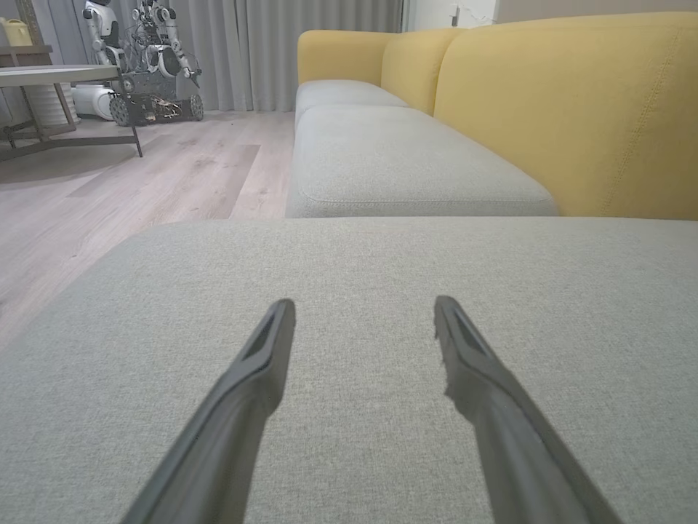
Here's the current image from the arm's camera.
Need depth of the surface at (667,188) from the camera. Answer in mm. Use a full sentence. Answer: The surface at (667,188) has a depth from the camera of 646 millimeters.
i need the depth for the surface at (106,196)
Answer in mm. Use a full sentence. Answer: The estimated depth of the surface at (106,196) from the camera is 1540 millimeters.
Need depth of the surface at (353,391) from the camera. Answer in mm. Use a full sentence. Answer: Measured from the camera, the surface at (353,391) is 244 millimeters away.
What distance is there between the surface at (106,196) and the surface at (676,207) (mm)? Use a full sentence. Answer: The surface at (106,196) and the surface at (676,207) sit about 1902 millimeters from each other.
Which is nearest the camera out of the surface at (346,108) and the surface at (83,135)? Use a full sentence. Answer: Between the surface at (346,108) and the surface at (83,135), the one closer to the camera is the surface at (346,108).
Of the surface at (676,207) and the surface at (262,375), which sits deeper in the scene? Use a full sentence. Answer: Of the surface at (676,207) and the surface at (262,375), the more remote from the camera is the surface at (676,207).
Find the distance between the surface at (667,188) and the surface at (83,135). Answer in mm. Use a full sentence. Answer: Going straight from the surface at (667,188) to the surface at (83,135) covers 3192 millimeters.
